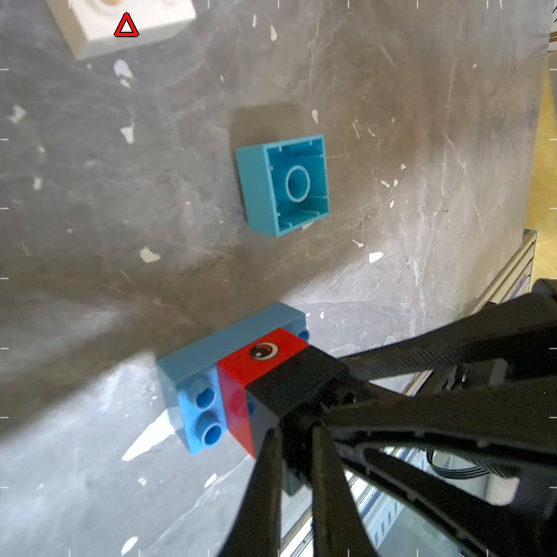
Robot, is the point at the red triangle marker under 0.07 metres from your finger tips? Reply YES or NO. NO
